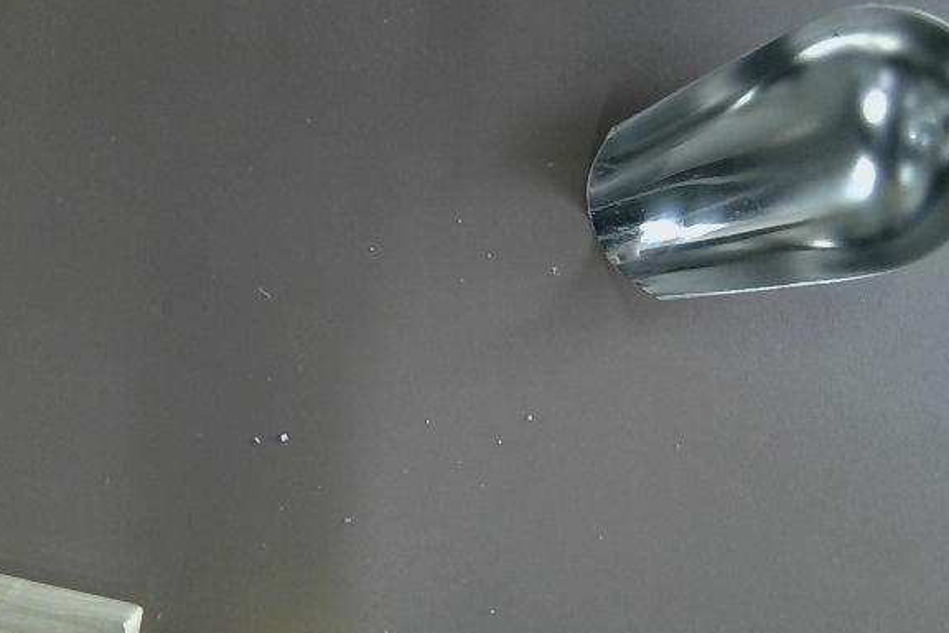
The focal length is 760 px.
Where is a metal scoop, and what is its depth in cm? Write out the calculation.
Location: (814, 154)
Edge pixels: (765, 44), (867, 276)
Size in the image = √((867 − 765)² + (276 − 44)²) = 253 px
Physical size ≈ 9.6 cm
Distance from the camera = focal length × physical size ÷ size in the image = 760 × 9.6 ÷ 253 = 28.8 cm
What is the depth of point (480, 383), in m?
0.322
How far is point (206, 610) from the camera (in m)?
0.326
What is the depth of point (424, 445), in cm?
32.3
